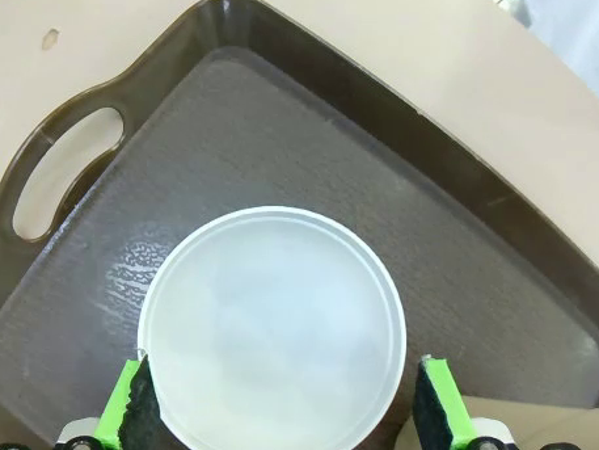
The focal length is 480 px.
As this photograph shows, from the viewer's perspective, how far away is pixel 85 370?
0.723ft

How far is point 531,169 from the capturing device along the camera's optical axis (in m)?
0.30

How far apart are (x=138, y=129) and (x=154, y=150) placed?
1.6 cm

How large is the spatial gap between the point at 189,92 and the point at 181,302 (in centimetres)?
12.2

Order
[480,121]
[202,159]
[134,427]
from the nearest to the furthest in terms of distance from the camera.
1. [134,427]
2. [202,159]
3. [480,121]

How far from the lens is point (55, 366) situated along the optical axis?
0.22 metres

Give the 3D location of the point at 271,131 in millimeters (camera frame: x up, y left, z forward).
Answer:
(52, 15, 264)

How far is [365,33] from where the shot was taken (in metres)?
0.29

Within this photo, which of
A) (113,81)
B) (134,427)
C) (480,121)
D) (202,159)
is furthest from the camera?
(480,121)

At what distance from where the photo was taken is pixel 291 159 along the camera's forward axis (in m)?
0.26

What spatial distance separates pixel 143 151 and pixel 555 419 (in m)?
0.23

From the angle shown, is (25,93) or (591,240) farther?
(591,240)

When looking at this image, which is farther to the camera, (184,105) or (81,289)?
(184,105)

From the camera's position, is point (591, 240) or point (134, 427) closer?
point (134, 427)

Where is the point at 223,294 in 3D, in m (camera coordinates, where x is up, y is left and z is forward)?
(-0.032, 0.035, 0.216)

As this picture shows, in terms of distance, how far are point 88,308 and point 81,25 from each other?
0.570 feet

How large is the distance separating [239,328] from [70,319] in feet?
0.30

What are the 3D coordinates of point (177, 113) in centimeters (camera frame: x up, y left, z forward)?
(6.3, 6.8, 25.6)

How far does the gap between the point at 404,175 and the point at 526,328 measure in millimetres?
124

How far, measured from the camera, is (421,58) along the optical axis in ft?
0.97

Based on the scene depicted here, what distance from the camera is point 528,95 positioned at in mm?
308

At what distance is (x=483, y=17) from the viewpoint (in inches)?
12.36

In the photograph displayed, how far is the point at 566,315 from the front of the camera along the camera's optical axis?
0.915 ft
